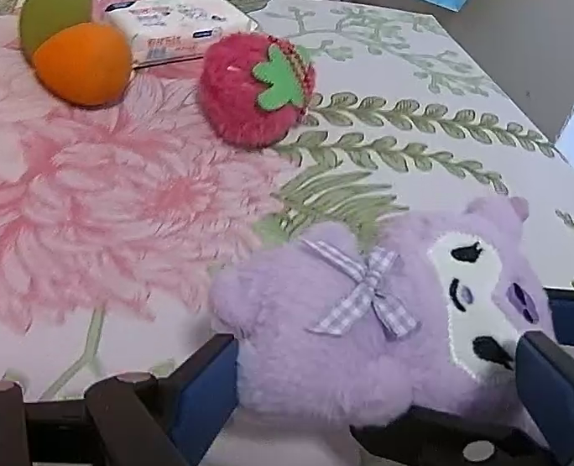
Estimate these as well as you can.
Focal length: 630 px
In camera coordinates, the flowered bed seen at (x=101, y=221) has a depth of 10 inches.
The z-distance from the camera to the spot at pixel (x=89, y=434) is 4 inches.
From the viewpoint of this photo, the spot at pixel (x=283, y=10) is 17 inches away.
